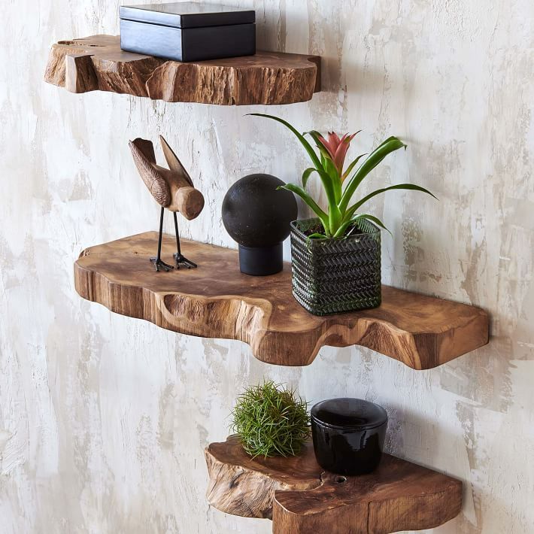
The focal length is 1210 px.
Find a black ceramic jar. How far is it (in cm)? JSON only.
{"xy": [348, 435], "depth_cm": 166.6}
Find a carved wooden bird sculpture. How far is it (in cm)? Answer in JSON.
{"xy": [167, 192], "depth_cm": 171.3}
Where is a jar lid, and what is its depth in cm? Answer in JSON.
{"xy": [349, 414], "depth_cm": 170.8}
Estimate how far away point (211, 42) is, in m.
1.632
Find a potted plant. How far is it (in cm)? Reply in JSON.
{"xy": [338, 227], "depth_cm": 162.4}
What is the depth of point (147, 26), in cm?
165.8
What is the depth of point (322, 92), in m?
1.716
